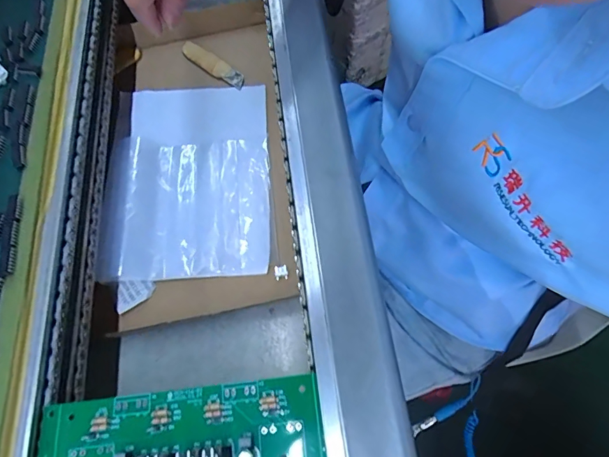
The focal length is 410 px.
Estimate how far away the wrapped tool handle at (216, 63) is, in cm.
48.5
